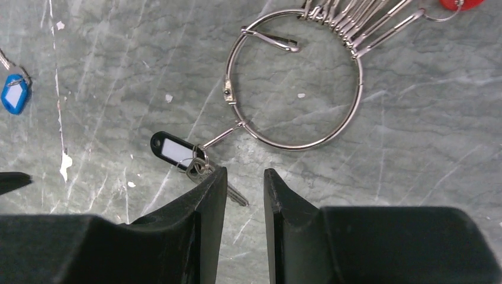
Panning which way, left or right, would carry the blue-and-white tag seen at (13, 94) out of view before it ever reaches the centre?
right

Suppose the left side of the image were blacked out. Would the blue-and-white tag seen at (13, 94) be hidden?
yes

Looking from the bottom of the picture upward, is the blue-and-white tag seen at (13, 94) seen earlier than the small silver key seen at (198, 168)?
no

